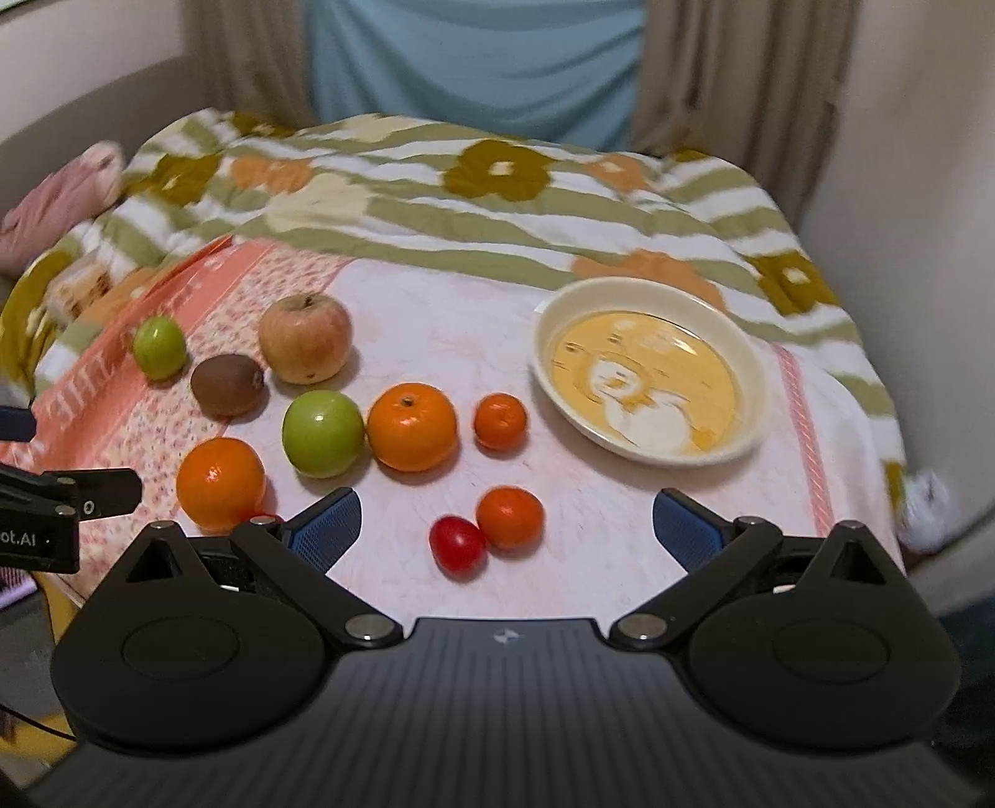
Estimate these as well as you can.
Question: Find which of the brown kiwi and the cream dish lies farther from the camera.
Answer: The cream dish

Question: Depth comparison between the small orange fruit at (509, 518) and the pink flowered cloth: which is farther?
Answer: The pink flowered cloth

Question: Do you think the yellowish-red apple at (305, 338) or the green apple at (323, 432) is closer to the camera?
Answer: The green apple

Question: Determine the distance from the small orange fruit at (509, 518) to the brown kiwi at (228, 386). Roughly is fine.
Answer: 22 centimeters

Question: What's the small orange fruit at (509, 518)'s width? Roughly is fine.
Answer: 4 centimeters

